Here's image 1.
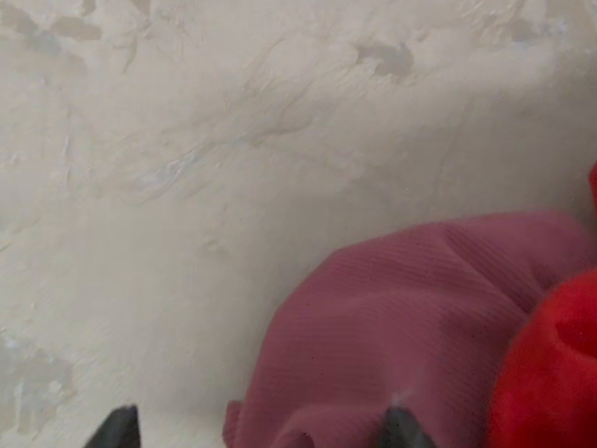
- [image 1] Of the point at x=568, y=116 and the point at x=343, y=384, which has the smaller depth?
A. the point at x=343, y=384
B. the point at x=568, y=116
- A.
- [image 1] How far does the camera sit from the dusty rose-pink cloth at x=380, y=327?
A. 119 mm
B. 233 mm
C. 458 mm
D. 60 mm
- A.
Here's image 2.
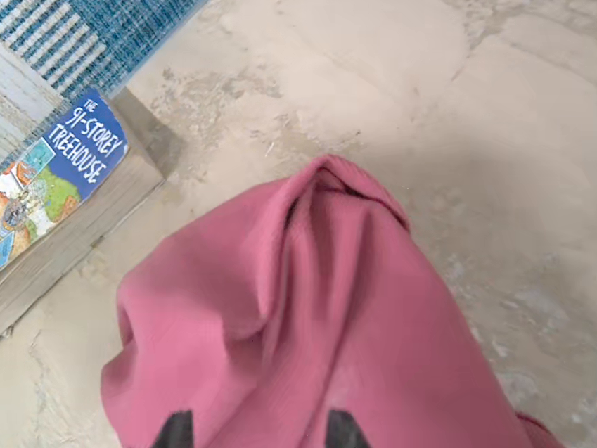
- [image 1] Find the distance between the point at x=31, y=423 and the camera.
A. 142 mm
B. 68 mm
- A.
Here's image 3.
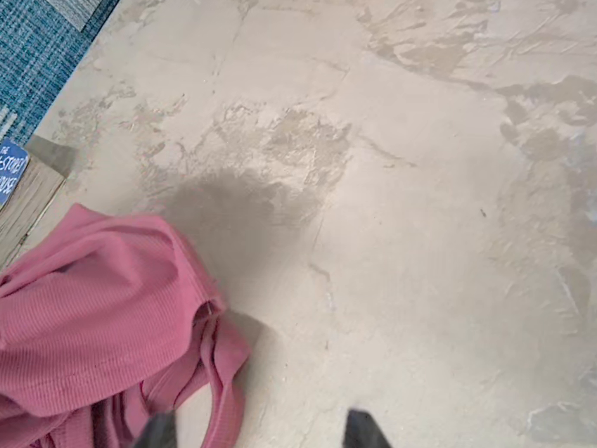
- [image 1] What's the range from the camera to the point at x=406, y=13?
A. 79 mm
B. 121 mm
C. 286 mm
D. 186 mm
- D.
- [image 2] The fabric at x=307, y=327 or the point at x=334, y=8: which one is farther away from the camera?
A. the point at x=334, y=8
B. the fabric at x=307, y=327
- A.
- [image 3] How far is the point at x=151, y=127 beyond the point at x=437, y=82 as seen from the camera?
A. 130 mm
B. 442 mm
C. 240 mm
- A.
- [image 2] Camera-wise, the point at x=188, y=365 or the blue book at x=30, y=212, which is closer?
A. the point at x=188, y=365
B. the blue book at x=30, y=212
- A.
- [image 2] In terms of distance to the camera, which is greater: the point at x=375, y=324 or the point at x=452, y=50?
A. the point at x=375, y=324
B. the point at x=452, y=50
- B.
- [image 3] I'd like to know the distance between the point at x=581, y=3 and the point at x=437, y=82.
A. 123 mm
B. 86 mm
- B.
